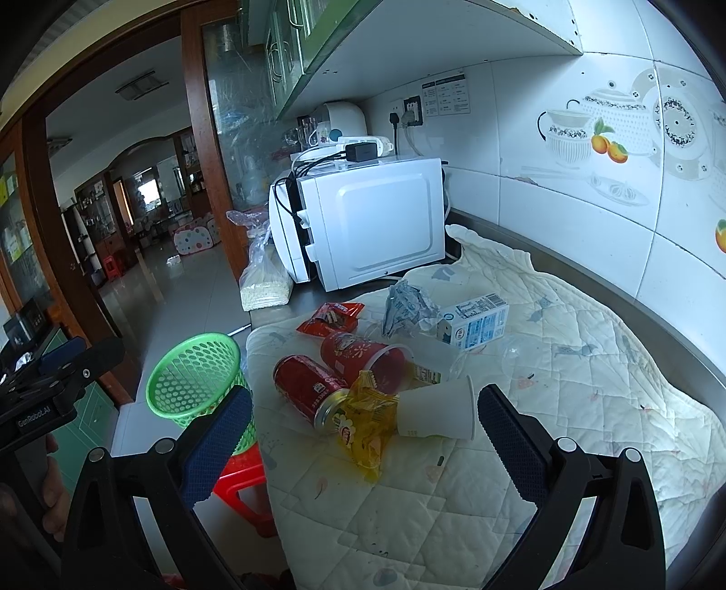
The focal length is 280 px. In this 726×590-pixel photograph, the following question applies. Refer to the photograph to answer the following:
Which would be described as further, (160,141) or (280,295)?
(160,141)

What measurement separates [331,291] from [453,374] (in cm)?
32.0

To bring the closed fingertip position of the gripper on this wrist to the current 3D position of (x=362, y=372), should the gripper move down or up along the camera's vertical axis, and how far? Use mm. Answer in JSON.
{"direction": "down", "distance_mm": 31}

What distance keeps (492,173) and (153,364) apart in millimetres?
2279

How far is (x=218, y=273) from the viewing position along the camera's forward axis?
2785mm

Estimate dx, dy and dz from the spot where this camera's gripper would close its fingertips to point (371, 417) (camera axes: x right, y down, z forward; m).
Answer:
(0.008, 0.069, 0.129)

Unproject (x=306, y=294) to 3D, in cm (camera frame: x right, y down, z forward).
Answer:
(-12.5, -3.4, 62.1)

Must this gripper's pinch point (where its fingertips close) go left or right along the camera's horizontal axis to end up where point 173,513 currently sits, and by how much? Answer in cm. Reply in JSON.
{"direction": "left", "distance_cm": 4.5}

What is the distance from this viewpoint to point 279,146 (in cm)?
113.5

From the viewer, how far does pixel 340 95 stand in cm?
67.9

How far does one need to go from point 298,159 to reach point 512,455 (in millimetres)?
858

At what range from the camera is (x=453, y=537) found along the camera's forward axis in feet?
0.642

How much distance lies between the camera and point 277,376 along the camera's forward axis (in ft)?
1.140

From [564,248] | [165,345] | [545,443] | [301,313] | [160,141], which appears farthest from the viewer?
[160,141]

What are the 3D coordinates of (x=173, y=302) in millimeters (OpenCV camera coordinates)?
(-1943, -69, 2404)

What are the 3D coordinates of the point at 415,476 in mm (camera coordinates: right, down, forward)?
(58, 182, 262)

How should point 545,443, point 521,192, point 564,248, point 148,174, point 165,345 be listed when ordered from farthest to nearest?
1. point 148,174
2. point 165,345
3. point 521,192
4. point 564,248
5. point 545,443

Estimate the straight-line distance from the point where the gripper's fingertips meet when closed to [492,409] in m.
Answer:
0.061

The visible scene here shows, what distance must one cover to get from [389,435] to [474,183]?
542 millimetres

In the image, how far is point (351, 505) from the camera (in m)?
0.242

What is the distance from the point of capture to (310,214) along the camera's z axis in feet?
1.612

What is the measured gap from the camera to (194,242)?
3.564 meters

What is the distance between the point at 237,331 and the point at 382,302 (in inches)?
60.34

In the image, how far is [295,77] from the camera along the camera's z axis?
1.448ft

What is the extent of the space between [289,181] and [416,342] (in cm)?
41.2

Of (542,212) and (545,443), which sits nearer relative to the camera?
(545,443)

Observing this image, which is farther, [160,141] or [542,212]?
[160,141]
